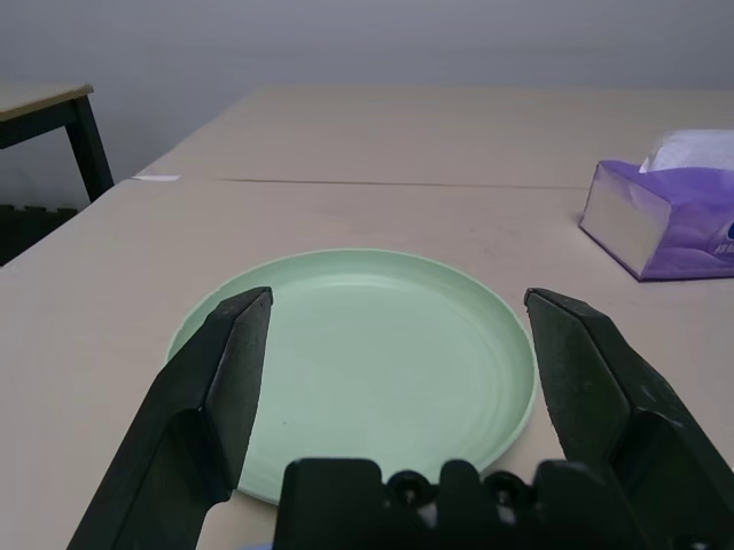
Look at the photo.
the depth at pixel 143,461?
[A] 9 millimetres
[B] 18 millimetres
[C] 67 millimetres
[D] 35 millimetres
=> C
the depth at pixel 713,233?
[A] 300 millimetres
[B] 582 millimetres
=> A
the depth at pixel 224,417?
[A] 121 millimetres
[B] 84 millimetres
=> B
the depth at pixel 107,53?
[A] 898 millimetres
[B] 3695 millimetres
[C] 1439 millimetres
[D] 2306 millimetres
=> C
the depth at pixel 372,397?
[A] 653 millimetres
[B] 225 millimetres
[C] 1112 millimetres
[D] 384 millimetres
=> B
the depth at pixel 130,17?
[A] 1380 millimetres
[B] 2853 millimetres
[C] 5899 millimetres
=> A
Checking: how far is pixel 243,148 from pixel 130,17?
[A] 2231 millimetres
[B] 1143 millimetres
=> B
Taking depth into account, what's the distance between pixel 713,233 and pixel 107,53?
[A] 1712 millimetres
[B] 514 millimetres
[C] 938 millimetres
=> A
